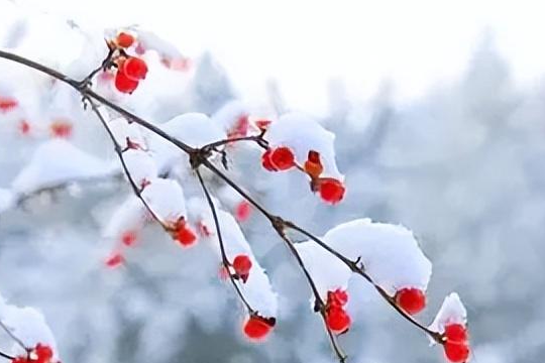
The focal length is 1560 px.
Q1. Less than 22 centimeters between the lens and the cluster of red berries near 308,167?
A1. No.

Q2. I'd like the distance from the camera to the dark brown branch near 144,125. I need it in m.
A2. 0.392 meters.

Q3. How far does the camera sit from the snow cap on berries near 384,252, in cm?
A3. 41.2 centimeters.

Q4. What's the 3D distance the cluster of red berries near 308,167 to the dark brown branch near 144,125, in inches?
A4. 1.7 inches.

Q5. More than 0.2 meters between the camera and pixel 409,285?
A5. Yes.

